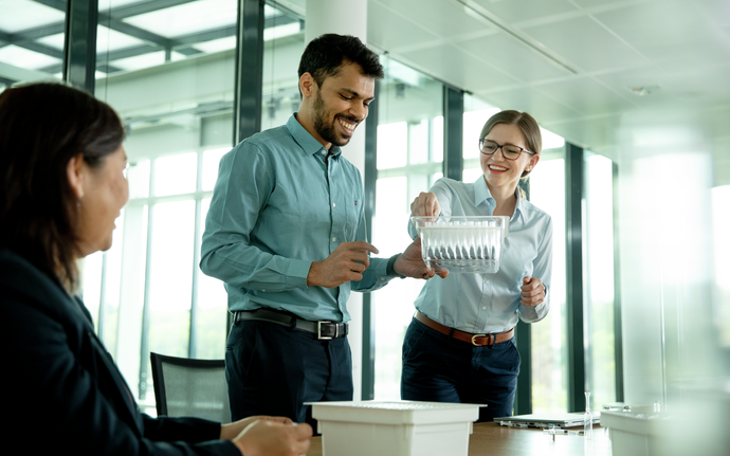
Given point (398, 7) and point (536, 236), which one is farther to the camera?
point (398, 7)

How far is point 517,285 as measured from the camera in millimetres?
2332

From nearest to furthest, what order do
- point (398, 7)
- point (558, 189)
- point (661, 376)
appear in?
point (661, 376), point (398, 7), point (558, 189)

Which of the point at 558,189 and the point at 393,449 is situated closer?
the point at 393,449

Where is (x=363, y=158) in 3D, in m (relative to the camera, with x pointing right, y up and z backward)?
(-0.01, 0.39, -3.84)

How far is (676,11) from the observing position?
4246mm

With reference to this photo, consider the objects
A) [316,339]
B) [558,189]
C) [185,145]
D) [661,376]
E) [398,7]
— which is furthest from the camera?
[558,189]

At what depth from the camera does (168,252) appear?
3520 mm

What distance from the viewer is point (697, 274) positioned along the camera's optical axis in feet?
1.26

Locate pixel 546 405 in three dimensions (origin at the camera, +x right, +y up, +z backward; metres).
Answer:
(1.78, -1.75, -6.75)

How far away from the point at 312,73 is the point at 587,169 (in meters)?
6.09

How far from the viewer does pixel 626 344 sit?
42 centimetres

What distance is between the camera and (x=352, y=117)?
75.5 inches

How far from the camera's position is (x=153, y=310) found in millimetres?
3426

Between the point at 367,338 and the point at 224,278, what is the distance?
3.22 m

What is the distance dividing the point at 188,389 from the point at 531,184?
543cm

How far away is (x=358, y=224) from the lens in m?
2.02

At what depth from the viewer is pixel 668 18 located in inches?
173

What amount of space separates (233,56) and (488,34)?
5.87 feet

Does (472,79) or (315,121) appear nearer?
(315,121)

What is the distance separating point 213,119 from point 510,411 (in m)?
2.40

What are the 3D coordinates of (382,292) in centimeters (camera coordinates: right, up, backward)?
(12, -46, -489)

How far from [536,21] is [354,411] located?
3.89 metres
